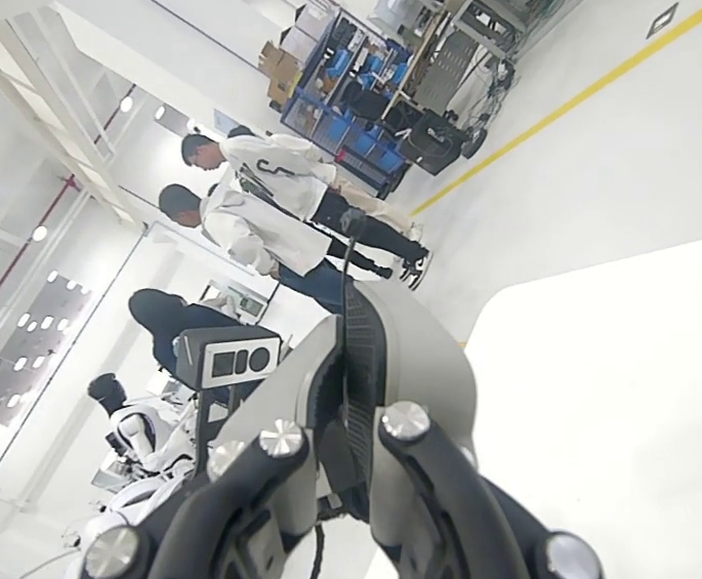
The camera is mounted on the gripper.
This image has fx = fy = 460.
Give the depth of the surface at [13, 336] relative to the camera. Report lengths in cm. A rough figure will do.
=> Roughly 615 cm.
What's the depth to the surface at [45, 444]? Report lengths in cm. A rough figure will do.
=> 600 cm.
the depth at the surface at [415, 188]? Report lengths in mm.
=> Maybe 4978 mm.
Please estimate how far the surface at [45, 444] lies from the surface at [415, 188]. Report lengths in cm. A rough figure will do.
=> ~588 cm
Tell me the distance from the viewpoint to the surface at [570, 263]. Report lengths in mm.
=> Approximately 1856 mm.
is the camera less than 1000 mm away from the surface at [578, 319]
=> yep
